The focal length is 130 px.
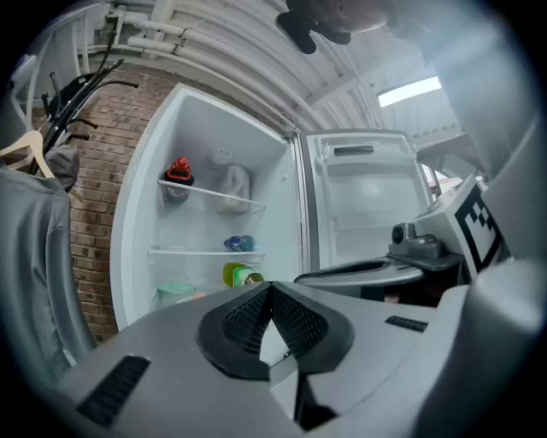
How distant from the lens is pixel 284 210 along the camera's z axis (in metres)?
0.47

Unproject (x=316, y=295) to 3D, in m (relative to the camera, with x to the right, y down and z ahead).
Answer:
(0.029, 0.051, 0.074)

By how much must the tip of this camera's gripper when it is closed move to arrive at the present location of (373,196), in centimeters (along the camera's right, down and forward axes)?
(29.0, -11.4, 20.9)

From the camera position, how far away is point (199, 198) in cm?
61.7

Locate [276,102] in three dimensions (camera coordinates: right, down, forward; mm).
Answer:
(50, -1319, 1194)

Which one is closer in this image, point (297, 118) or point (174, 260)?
point (174, 260)

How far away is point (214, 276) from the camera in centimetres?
59.4

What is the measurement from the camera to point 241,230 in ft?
2.20

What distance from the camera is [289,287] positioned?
9.8 centimetres

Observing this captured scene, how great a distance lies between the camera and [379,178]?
1.044 feet

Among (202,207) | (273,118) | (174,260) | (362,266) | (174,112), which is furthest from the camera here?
(273,118)

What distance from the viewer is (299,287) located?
0.10 meters

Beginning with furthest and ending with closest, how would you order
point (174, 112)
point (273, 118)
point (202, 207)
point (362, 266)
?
1. point (273, 118)
2. point (202, 207)
3. point (174, 112)
4. point (362, 266)

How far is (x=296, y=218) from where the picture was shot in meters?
0.42

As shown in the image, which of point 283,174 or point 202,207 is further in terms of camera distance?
point 202,207

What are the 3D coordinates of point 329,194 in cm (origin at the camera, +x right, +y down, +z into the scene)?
(17.1, -6.7, 36.5)

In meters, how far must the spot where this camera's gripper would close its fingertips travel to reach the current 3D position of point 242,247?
0.46

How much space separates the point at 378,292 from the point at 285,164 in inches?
19.62

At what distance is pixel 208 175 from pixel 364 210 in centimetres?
69.3

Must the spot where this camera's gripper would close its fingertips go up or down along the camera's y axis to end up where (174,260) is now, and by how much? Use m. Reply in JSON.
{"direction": "down", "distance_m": 0.145}

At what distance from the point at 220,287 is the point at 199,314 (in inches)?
24.35

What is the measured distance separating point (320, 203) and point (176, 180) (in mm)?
443

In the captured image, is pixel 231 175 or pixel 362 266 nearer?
pixel 362 266

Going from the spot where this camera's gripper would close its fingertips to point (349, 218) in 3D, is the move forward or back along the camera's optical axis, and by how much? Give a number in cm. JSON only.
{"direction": "forward", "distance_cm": 22.3}

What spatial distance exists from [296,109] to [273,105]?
314mm

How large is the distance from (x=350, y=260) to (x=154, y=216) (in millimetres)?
602

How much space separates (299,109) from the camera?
4.456 ft
